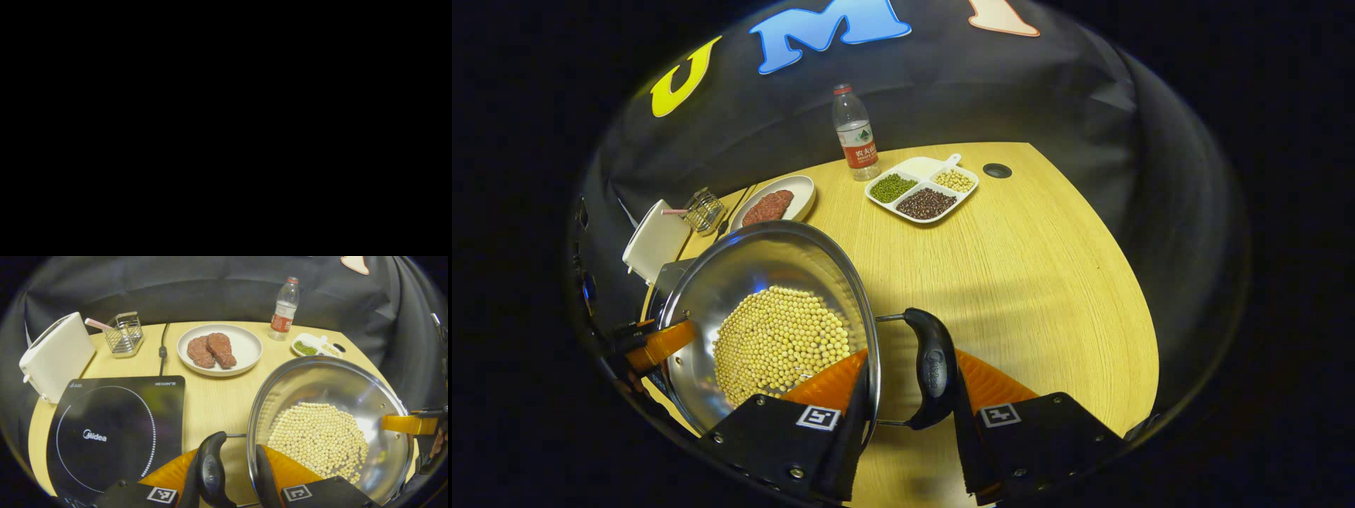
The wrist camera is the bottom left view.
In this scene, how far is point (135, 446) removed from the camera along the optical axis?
6.51 inches

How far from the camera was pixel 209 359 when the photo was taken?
347 mm

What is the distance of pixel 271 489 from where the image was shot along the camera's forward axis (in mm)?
70

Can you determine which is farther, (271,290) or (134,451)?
(271,290)

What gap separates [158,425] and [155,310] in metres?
0.456

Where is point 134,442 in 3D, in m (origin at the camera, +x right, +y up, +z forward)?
(-0.117, -0.090, 0.169)

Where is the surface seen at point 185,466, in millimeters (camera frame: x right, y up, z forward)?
(-31, -76, 107)

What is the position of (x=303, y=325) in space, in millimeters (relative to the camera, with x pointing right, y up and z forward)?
(335, 269, 567)

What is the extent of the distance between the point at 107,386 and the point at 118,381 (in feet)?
0.084

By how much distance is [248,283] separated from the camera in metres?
0.425

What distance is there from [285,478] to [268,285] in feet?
1.898

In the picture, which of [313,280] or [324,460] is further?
[313,280]

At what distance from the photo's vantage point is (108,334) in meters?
0.307

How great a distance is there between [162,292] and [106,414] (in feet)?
1.448

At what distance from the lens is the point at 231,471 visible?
197 millimetres

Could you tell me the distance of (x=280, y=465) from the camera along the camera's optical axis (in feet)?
0.322

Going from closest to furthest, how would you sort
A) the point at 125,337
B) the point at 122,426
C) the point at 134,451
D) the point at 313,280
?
1. the point at 134,451
2. the point at 122,426
3. the point at 125,337
4. the point at 313,280

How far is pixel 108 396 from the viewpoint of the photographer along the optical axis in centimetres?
21.5

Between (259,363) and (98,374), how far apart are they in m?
0.419

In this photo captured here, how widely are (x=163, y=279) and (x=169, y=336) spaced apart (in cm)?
21.6

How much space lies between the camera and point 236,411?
0.282 metres

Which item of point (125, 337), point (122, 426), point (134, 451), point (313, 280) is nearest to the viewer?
point (134, 451)

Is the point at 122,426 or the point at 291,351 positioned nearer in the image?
the point at 122,426
